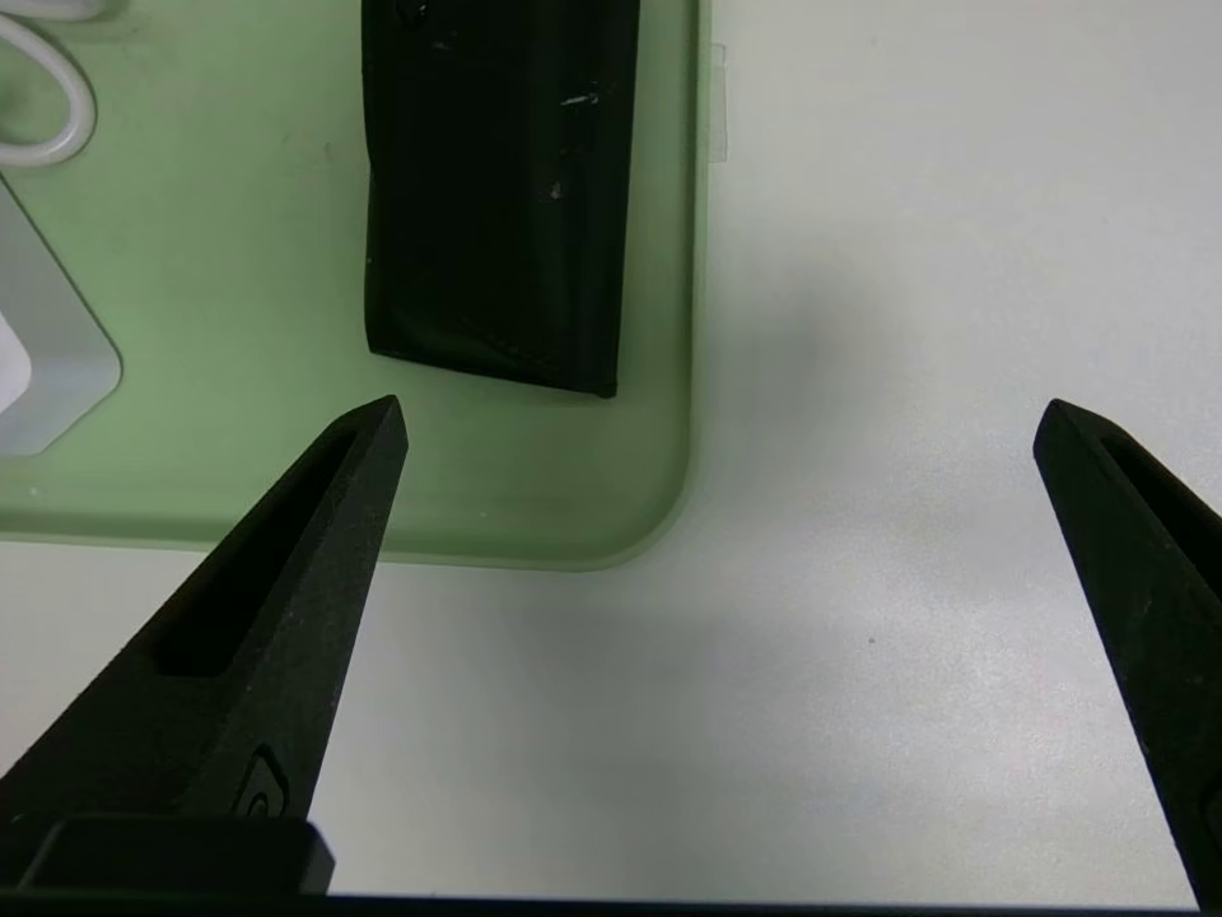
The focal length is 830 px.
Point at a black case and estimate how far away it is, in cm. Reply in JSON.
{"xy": [495, 74], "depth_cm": 18.7}
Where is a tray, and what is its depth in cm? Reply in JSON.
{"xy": [201, 218], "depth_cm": 24.2}
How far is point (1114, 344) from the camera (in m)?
0.210
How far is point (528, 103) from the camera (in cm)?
18.5
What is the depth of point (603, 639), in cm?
23.8
